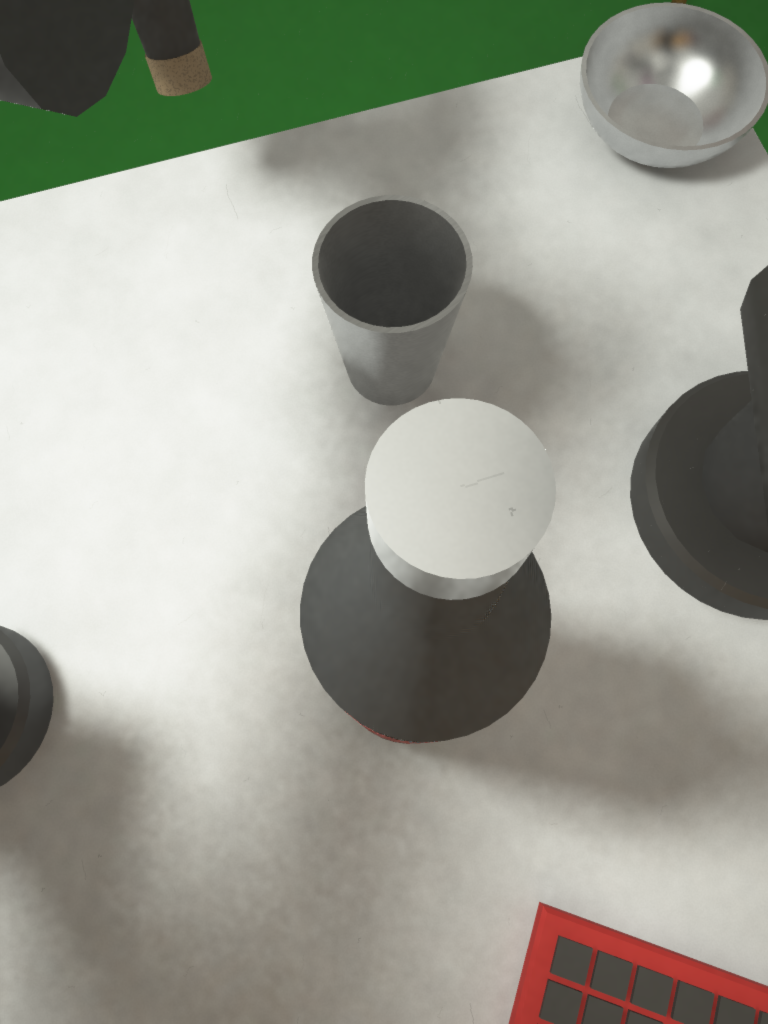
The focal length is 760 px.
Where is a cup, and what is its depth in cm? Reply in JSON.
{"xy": [392, 286], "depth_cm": 43.0}
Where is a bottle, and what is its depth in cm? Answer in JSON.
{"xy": [447, 548], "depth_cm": 11.6}
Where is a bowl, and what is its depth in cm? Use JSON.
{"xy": [672, 84], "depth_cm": 51.6}
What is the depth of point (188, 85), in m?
0.391
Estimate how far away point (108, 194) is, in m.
0.498
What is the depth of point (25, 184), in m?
1.423
